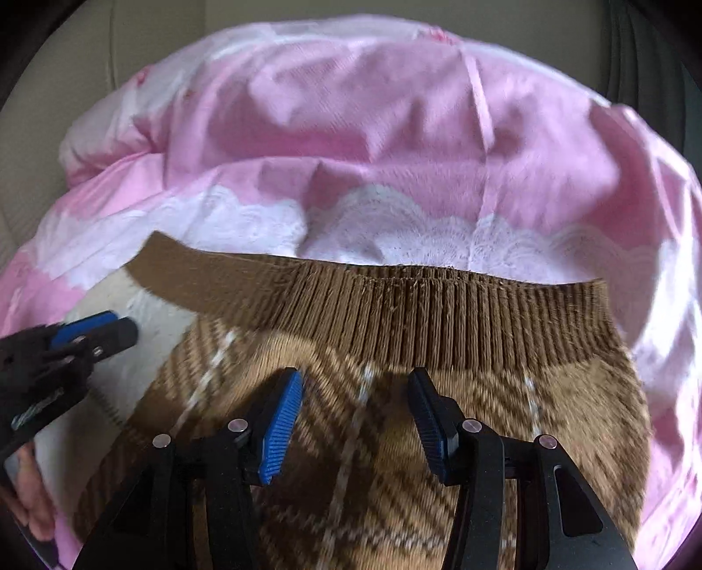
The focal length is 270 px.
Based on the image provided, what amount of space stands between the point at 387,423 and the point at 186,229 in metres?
0.21

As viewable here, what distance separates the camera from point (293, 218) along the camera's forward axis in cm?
18.4

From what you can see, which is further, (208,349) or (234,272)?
(234,272)

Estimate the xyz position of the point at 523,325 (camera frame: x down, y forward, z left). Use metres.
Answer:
(0.013, 0.119, -0.086)

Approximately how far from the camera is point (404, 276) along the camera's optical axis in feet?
0.47

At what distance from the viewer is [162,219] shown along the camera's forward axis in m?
0.19

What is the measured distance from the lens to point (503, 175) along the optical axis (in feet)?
0.42

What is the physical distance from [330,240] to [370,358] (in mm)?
88

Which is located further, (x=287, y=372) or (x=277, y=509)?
(x=287, y=372)

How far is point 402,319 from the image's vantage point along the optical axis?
129mm

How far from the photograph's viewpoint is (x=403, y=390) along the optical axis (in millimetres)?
110

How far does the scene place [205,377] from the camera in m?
0.11

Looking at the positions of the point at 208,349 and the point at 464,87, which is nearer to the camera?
the point at 208,349

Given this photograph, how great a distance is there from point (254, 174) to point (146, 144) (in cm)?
35.5

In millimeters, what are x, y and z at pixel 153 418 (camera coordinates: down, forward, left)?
(54, 90, 92)

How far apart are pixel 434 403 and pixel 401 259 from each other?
9.9 centimetres

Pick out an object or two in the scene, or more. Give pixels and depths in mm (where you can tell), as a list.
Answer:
- ribbed hem (417,316): 129 mm
- beige wall (132,44)

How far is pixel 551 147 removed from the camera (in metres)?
0.12
